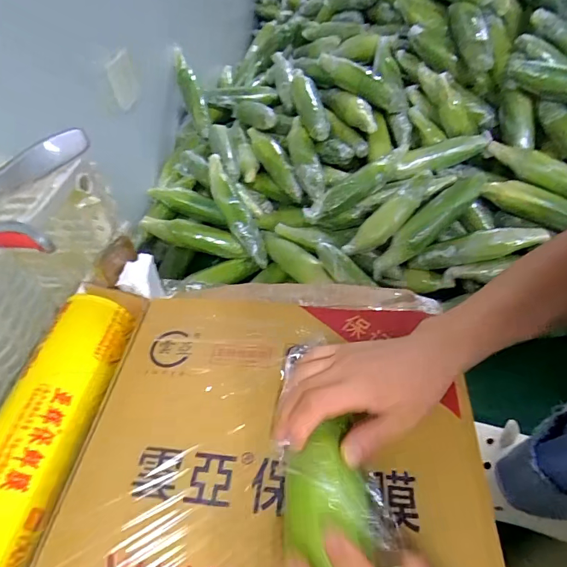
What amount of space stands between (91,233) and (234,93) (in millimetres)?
781

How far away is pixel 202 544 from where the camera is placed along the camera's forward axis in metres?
0.295

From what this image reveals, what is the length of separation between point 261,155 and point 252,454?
707 mm

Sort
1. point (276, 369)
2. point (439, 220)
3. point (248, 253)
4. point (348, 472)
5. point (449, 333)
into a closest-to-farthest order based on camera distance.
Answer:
point (348, 472) → point (449, 333) → point (276, 369) → point (439, 220) → point (248, 253)

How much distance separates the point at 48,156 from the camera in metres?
0.386

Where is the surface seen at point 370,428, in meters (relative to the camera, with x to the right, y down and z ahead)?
(0.062, 0.102, 0.287)

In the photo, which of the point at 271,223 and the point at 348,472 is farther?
the point at 271,223

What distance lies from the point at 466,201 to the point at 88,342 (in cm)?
68.1

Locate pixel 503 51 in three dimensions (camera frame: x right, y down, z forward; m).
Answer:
(0.458, -0.483, 0.839)

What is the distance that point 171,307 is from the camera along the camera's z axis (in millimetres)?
448

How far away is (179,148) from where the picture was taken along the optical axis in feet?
3.468

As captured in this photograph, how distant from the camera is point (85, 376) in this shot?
0.416m

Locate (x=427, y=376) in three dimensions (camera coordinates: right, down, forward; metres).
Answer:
(0.108, 0.069, 0.303)

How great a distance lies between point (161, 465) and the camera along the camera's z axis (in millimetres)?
334

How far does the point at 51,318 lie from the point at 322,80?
2.648ft

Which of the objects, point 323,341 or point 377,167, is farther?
point 377,167

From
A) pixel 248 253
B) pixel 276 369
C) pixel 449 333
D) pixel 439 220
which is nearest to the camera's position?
pixel 449 333

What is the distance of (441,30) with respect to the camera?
865mm

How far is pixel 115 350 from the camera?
17.81 inches

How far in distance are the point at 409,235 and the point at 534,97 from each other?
14.37 inches

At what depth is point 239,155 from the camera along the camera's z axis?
938mm

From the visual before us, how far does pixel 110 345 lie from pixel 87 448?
12.5 cm

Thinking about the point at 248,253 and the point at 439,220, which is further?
the point at 248,253
